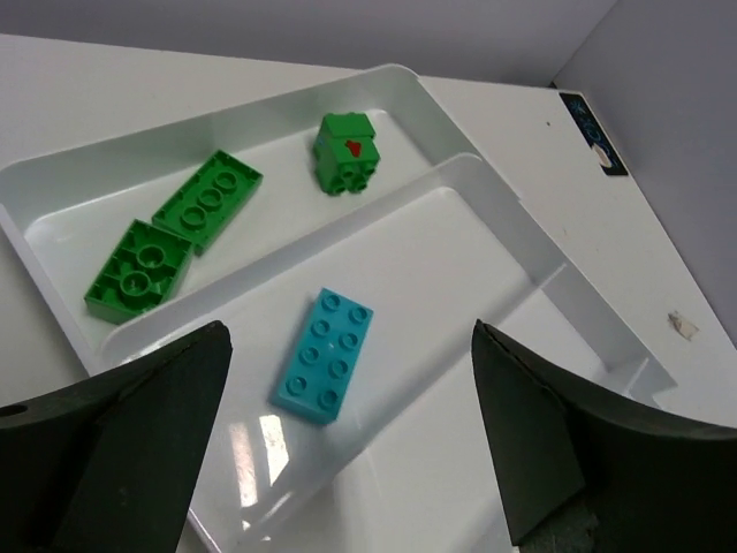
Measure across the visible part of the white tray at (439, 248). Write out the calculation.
Physical span ≈ 20.4 cm
Opposite edges: (264, 101), (379, 430)
Span in pixels = √((379 - 264)² + (430 - 101)²) = 349 px
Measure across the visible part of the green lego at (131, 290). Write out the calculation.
Physical span ≈ 5.0 cm
Opposite edges: (111, 321), (168, 233)
Span in pixels = √((168 - 111)² + (321 - 233)²) = 105 px
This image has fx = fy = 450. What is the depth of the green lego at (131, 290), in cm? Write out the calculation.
Distance = focal length × physical span / span in pixels = 450 × 5.0 / 105 = 21.4 cm
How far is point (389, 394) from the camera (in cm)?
25.1
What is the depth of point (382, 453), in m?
0.23
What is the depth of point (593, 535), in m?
0.07
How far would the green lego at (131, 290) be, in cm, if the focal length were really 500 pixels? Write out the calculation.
Distance = focal length × physical span / span in pixels = 500 × 5.0 / 105 = 23.8 cm
